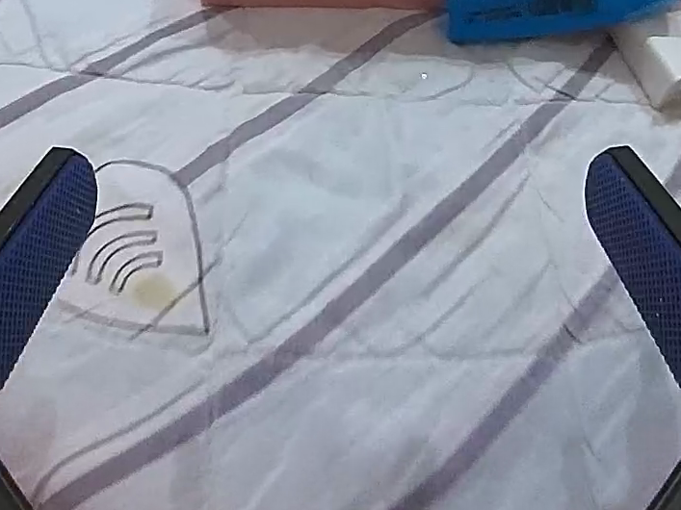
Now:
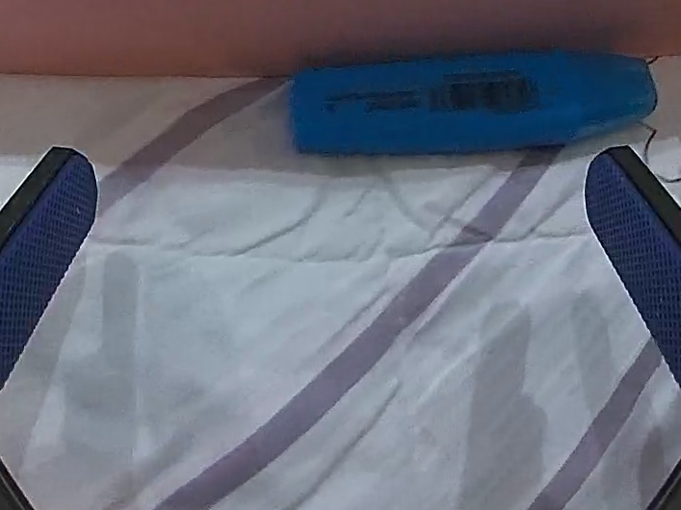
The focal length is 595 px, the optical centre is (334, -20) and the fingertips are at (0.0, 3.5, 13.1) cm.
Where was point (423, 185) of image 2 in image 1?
[530, 66]
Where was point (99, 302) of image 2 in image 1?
[347, 126]
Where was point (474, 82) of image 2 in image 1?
out of view
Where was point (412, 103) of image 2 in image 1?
[523, 16]
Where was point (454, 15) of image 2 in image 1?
out of view
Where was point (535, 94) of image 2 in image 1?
[595, 3]
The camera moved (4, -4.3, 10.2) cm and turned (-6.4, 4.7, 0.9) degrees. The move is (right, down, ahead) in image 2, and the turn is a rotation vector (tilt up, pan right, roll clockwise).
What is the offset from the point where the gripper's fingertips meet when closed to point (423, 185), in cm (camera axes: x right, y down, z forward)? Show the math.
Same point in image 1: (530, 66)
Lens distortion: small
With the camera's turn undone = (530, 66) rotated by (6.4, -4.7, -0.9) degrees = (476, -5)
Parallax in y = -5 - 185 = -190 px
Pixels from centre = -5 - (-20) = 15 px
Depth = (focal length × move down - pixels from centre × move ahead) / parallax = (595 × (-4.3) - 15 × 10.2) / (-190) = (-2558.5 - 153) / (-190) = -2711.5 / (-190) = 14.3 cm
Right of the camera ≈ 2.3 cm
Down from the camera ≈ 5.2 cm
Offset = (right, down, depth) - fingertips = (2.3, 5.2, 14.3) - (0.0, 3.5, 13.1) = (2.3, 1.7, 1.2) cm
Would the fingertips close on that exact spot? no
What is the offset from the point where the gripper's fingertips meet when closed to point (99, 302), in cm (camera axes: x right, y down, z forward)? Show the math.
Same point in image 1: (347, 126)
Lens distortion: too large to triangulate
Estimated depth ≈ 11.2 cm
Right of the camera ≈ -5.3 cm
Down from the camera ≈ 7.2 cm
Offset = (right, down, depth) - fingertips = (-5.3, 7.2, 11.2) - (0.0, 3.5, 13.1) = (-5.3, 3.7, -1.9) cm
Would the fingertips close on that exact spot? no
